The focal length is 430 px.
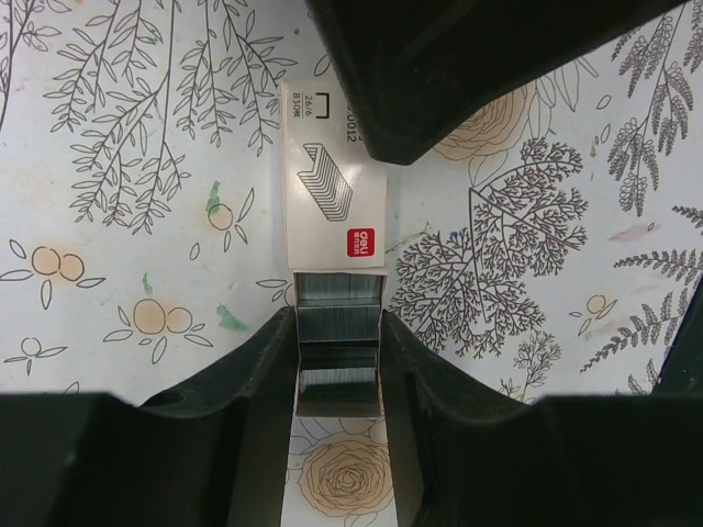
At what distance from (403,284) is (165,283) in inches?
3.20

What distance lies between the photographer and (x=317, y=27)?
6.5 cm

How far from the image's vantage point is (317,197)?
0.12 meters

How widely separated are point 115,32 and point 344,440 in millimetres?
157

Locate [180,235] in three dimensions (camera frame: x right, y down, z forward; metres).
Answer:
(-0.053, -0.010, 0.141)

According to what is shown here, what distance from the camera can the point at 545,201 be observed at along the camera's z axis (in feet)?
0.49

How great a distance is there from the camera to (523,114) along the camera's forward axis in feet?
0.46

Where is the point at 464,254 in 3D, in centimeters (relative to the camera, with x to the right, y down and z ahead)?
(4.2, -0.5, 15.1)

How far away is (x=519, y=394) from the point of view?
168 mm

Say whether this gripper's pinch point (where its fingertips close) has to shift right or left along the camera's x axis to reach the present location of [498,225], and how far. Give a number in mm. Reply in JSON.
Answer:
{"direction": "right", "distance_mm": 55}

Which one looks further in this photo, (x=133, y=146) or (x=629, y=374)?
(x=629, y=374)

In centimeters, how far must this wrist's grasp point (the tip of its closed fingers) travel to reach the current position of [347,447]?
5.5

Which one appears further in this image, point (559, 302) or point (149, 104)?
point (559, 302)

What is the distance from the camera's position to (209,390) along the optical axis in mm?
79

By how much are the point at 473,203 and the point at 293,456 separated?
0.11 meters

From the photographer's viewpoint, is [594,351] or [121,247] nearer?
[121,247]

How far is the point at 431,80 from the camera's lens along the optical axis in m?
0.08

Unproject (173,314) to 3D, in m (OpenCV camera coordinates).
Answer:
(-0.058, 0.016, 0.147)

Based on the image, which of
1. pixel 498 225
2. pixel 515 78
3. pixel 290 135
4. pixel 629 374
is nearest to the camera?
pixel 515 78

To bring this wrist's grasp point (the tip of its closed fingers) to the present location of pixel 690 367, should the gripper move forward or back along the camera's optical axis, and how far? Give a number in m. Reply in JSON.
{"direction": "forward", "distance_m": 0.025}

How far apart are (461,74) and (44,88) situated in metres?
0.12

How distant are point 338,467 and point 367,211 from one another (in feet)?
0.34

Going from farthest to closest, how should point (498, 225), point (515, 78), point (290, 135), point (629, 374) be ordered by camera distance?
point (629, 374), point (498, 225), point (290, 135), point (515, 78)

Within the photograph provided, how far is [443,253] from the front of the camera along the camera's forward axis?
15.0 centimetres

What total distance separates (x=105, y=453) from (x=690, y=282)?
0.654ft

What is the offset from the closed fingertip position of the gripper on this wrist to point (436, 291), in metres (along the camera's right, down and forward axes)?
(0.035, -0.009, 0.004)

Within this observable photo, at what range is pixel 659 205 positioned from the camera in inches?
6.03
